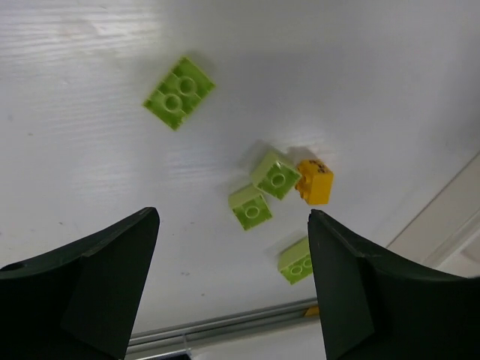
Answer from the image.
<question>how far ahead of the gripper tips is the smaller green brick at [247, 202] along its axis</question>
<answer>74mm</answer>
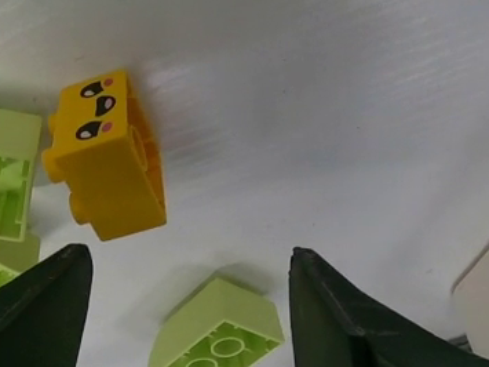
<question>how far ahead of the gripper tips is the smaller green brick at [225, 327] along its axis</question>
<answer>10mm</answer>
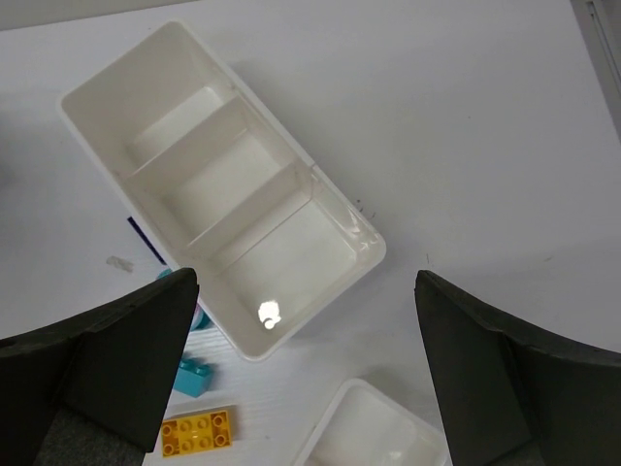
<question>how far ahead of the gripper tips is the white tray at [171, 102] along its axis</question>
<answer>297mm</answer>
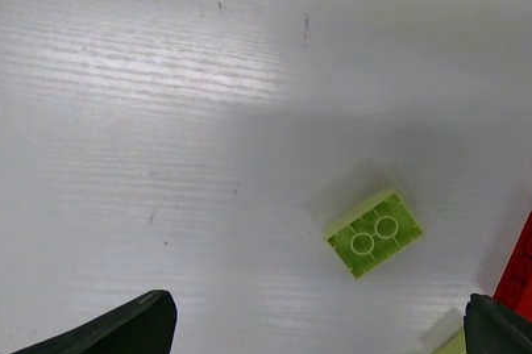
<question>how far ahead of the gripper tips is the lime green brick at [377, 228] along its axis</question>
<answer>109mm</answer>
